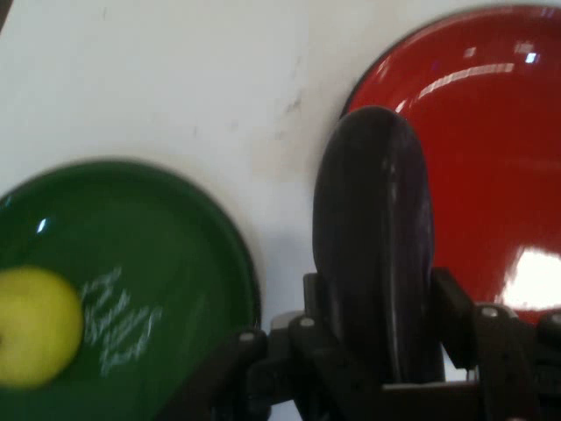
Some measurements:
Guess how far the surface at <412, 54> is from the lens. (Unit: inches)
14.4 in
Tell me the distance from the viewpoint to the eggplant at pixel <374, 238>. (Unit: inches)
6.8 in
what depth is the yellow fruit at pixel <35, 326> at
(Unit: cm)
31.5 cm
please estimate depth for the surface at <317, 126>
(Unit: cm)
38.7 cm
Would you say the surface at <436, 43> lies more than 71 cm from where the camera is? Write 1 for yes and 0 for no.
0
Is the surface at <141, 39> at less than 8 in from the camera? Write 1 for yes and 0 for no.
0
